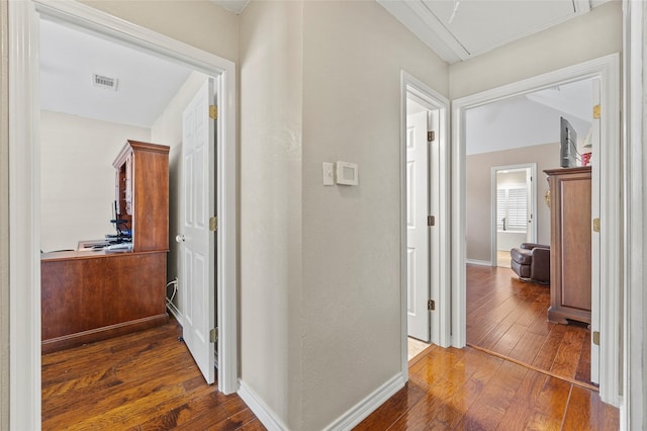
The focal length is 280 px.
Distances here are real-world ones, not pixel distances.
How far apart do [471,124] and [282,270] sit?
19.3 ft

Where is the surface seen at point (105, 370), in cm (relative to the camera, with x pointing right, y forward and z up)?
(-168, 215, -120)

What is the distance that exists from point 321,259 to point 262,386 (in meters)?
0.89

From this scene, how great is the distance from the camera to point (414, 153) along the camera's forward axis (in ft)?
8.54

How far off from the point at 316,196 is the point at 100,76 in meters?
2.91

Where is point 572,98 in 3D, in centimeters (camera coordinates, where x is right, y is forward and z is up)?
(320, 358, 150)

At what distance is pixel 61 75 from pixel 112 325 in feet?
8.35

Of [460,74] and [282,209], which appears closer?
[282,209]

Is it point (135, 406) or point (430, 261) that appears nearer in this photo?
point (135, 406)

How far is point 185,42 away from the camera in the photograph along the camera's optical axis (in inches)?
64.9

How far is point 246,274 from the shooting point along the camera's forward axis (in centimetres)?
180

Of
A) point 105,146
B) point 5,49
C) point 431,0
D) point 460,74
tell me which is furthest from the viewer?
point 105,146

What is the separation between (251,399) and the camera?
1.71m

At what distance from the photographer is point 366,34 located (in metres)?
1.69

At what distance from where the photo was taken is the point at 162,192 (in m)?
3.04

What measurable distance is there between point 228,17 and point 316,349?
212 cm

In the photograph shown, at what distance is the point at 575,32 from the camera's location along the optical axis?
1882mm

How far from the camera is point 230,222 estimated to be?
1840 millimetres

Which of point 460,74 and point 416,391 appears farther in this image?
point 460,74

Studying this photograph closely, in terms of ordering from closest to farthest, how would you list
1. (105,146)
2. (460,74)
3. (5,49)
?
(5,49) < (460,74) < (105,146)

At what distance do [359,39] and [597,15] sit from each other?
5.21 ft

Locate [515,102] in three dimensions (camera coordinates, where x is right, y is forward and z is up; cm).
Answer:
(355, 516, 209)

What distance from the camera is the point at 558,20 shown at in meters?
1.90
